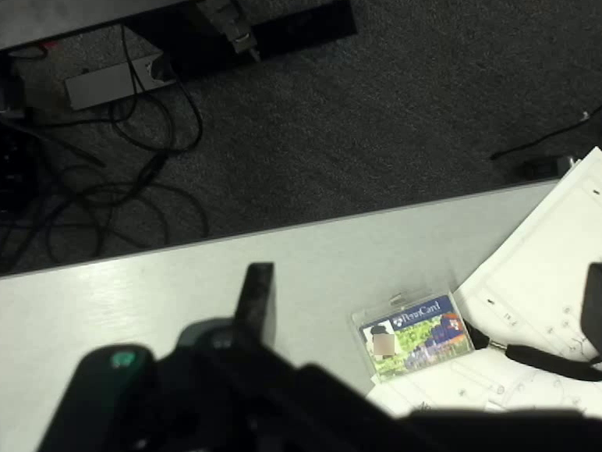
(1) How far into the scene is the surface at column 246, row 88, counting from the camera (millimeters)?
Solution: 1211 millimeters
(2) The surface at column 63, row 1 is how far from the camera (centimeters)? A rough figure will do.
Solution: 48 centimeters
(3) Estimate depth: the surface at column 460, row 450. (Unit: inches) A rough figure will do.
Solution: 3 inches
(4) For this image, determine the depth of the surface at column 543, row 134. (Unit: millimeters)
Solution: 1187 millimeters
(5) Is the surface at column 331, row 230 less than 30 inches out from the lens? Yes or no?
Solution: Yes
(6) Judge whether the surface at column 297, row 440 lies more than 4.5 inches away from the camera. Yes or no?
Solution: No
